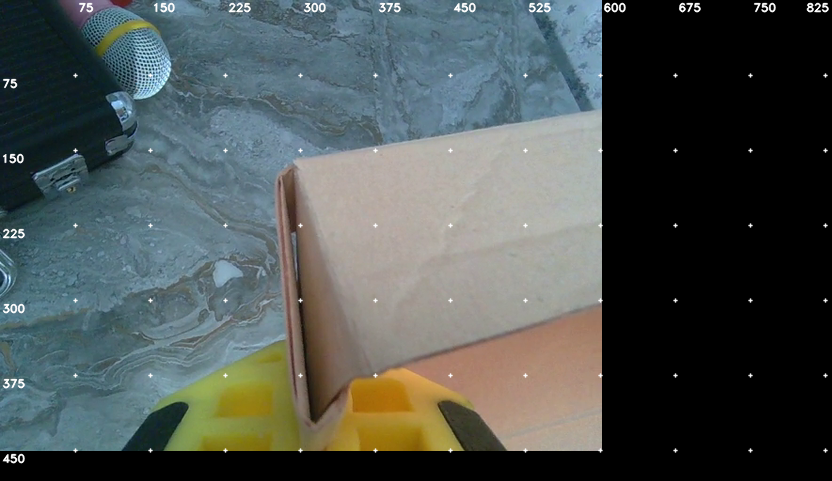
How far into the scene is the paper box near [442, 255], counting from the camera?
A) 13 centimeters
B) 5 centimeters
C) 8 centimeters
B) 5 centimeters
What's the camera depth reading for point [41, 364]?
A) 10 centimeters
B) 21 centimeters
B) 21 centimeters
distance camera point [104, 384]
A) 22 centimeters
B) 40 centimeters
A) 22 centimeters
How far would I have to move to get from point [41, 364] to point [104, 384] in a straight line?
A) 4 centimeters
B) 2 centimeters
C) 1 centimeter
A) 4 centimeters
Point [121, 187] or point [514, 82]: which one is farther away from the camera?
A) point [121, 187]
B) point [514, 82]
B) point [514, 82]
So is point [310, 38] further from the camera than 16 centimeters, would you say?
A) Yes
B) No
A) Yes
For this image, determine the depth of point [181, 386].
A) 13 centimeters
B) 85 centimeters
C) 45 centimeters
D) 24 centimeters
D) 24 centimeters
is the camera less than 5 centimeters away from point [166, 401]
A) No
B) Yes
A) No
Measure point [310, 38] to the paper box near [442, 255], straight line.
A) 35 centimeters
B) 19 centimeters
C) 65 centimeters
A) 35 centimeters
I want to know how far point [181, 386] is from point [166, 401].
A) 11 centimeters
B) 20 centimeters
B) 20 centimeters
